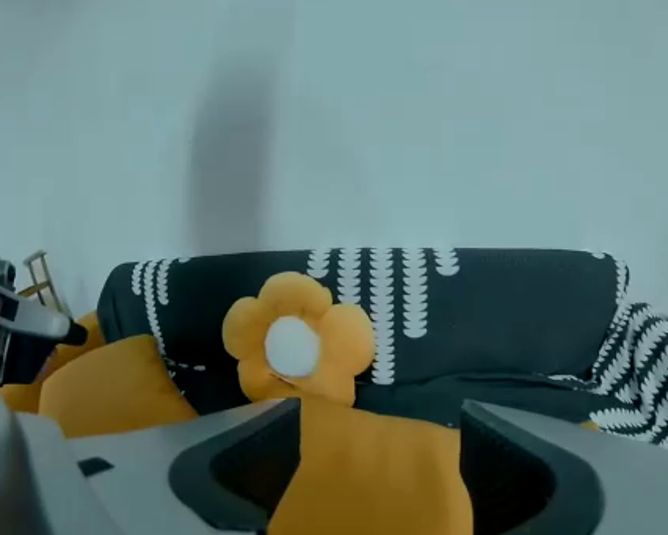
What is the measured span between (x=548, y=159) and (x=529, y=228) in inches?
6.24

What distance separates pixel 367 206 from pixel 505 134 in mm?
326

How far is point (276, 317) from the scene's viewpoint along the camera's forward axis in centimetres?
45.7

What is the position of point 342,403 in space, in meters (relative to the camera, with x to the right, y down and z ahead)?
(0.008, 0.241, 0.382)

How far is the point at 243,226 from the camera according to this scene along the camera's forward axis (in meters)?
0.57

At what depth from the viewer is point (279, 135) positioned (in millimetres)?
492

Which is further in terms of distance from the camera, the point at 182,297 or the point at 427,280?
the point at 182,297

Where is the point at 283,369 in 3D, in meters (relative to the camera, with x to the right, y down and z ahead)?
(-0.103, 0.194, 0.436)

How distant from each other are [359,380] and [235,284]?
356 millimetres

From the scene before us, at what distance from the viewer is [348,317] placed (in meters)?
0.41

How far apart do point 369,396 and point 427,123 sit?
57.6 cm

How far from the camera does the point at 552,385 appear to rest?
13.10 inches

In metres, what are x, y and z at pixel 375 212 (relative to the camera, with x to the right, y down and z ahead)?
(0.085, -0.116, 0.489)

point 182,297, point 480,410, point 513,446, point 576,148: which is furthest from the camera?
point 182,297

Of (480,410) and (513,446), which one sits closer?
(513,446)

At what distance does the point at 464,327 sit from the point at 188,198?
0.73 meters

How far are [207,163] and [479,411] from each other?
67.8 cm

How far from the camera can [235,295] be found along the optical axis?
0.55 m

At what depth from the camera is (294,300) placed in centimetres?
43.9

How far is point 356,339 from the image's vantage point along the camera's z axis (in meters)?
0.38

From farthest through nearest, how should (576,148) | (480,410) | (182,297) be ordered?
(182,297) → (576,148) → (480,410)

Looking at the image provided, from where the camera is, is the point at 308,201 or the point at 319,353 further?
the point at 308,201

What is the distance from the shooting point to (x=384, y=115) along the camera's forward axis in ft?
1.41
